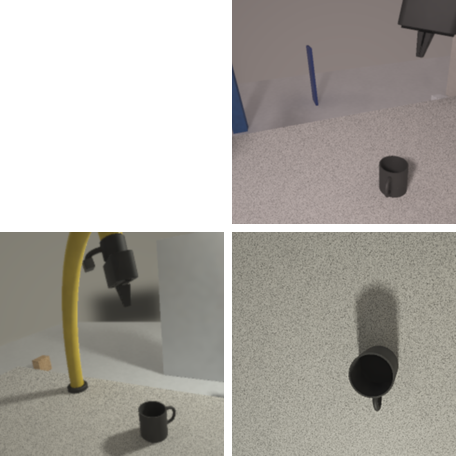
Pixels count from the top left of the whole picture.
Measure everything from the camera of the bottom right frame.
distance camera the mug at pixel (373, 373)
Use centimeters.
48.4 centimeters.
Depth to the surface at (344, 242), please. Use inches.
18.6 inches.
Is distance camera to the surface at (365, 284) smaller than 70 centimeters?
Yes.
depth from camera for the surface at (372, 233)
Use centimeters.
45.5 centimeters.
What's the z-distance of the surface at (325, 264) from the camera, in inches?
19.2 inches.
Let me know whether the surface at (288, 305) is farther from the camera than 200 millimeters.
Yes.
